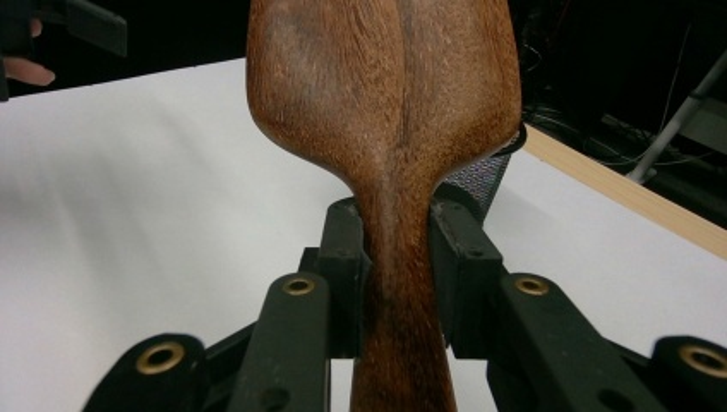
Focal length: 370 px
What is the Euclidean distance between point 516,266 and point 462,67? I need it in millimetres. 240
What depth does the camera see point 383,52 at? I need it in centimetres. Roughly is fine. 10
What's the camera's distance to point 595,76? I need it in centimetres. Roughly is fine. 150
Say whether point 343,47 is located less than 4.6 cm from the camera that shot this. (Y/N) N
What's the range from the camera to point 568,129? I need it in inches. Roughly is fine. 67
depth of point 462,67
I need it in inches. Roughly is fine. 4
